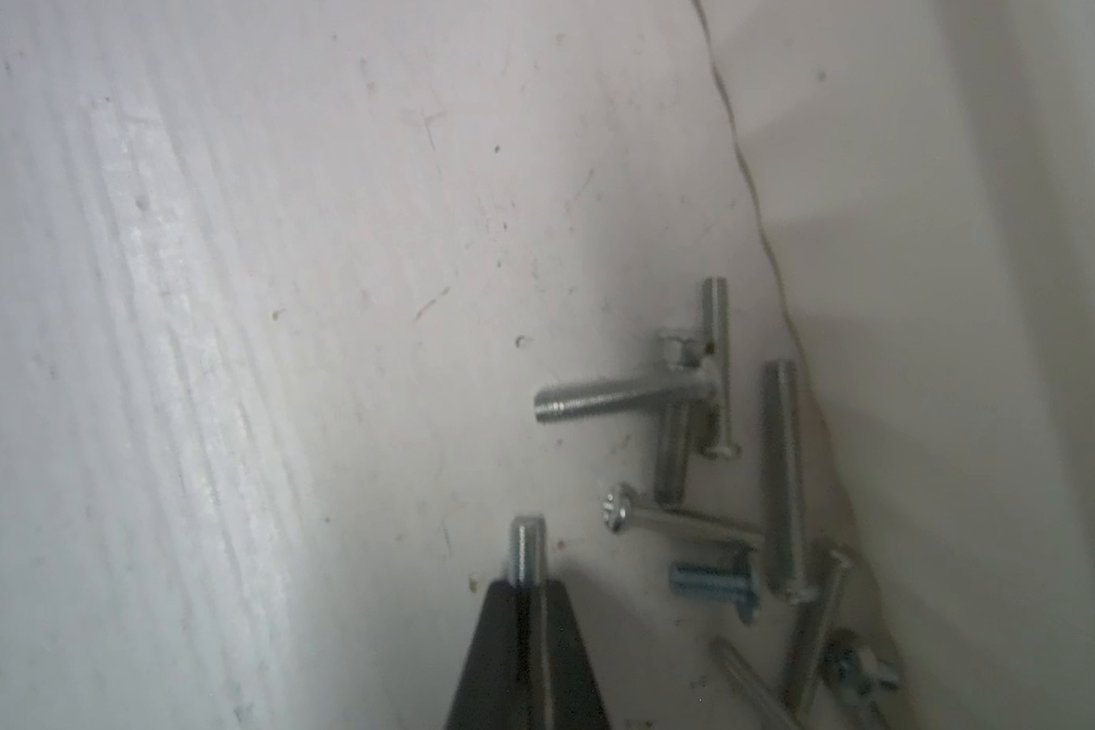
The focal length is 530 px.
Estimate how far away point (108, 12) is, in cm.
8.9
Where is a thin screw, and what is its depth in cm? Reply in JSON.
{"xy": [631, 511], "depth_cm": 10.1}
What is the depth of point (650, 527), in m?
0.103
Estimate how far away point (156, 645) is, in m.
0.090
